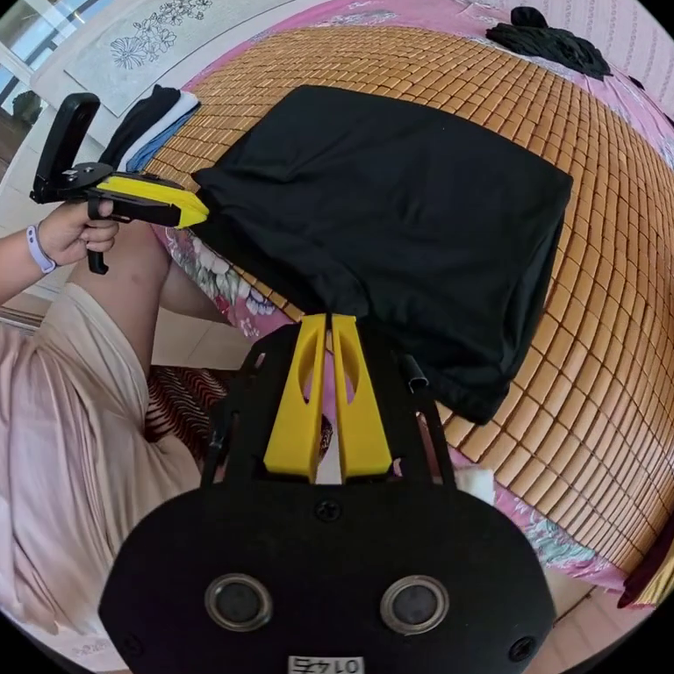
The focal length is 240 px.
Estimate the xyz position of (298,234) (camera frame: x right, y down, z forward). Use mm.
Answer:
(-41, -110, 248)

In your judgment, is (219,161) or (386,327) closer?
(386,327)

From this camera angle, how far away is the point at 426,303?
211 mm

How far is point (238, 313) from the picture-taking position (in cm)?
28.8

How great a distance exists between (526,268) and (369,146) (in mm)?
228

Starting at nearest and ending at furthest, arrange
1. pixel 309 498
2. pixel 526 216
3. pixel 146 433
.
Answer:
1. pixel 309 498
2. pixel 526 216
3. pixel 146 433

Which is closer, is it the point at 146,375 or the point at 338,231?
the point at 338,231

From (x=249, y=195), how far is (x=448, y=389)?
0.312m

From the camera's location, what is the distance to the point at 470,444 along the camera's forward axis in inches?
7.47

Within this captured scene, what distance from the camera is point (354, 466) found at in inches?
2.40

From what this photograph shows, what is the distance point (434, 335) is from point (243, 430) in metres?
0.180

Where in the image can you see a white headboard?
[197,25]

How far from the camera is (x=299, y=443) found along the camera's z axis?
6.5 centimetres

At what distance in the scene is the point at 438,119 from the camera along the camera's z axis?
0.765 feet

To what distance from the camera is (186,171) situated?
1.119 feet

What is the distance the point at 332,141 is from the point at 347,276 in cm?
20.1

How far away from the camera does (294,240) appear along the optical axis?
24.4 centimetres

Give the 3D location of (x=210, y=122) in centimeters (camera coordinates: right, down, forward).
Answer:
(-28.0, -47.0, 36.7)
